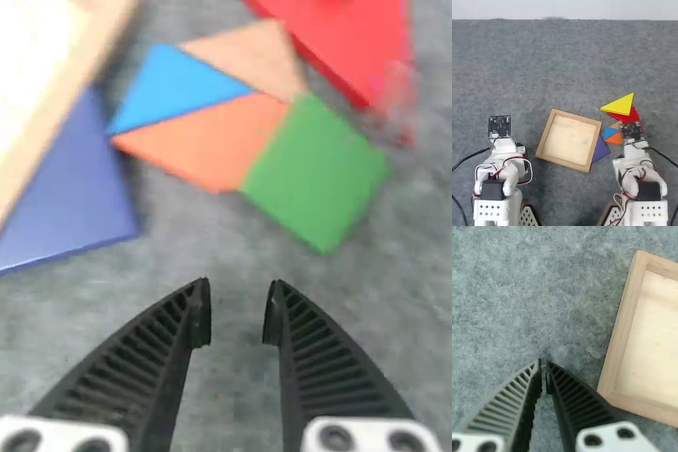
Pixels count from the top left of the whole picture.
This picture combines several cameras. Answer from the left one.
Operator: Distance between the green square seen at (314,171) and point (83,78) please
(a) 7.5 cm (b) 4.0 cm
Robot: a
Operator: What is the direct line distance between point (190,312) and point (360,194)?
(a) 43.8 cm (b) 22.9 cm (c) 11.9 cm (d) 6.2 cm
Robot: d
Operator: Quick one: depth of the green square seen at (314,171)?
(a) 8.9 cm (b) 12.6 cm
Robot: b
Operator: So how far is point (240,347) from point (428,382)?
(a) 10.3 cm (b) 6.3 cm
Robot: b
